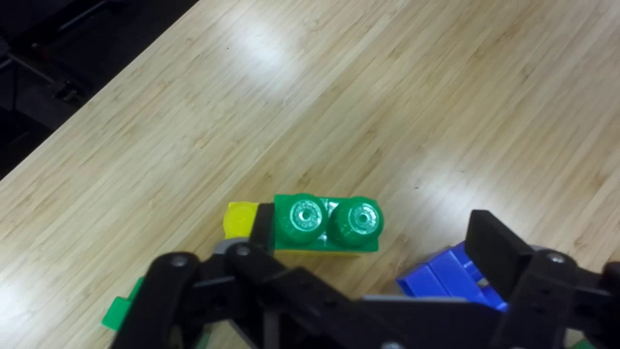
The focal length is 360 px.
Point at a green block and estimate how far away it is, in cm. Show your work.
Location: (323, 224)
Opposite edges: (326, 251), (329, 197)
Size in the image = sqrt((329 - 326)^2 + (251 - 197)^2) = 54 px
Real size: about 3.2 cm
Distance = focal length * real size / size in the image = 360 * 3.2 / 54 = 21.3 cm
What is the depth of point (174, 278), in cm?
9.8
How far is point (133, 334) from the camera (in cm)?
7.9
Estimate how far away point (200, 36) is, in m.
0.324
